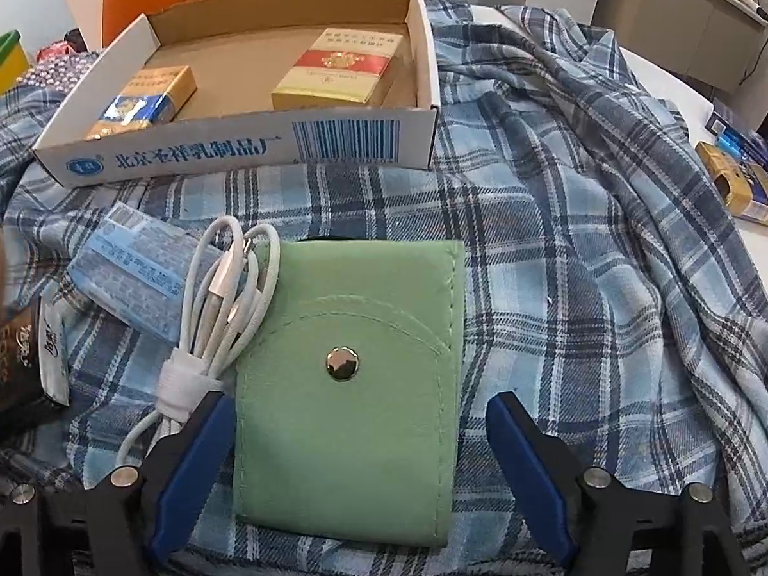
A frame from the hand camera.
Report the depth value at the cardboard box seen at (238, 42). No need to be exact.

10 in

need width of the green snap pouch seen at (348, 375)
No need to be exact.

3 in

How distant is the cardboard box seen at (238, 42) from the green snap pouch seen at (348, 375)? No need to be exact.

12 in

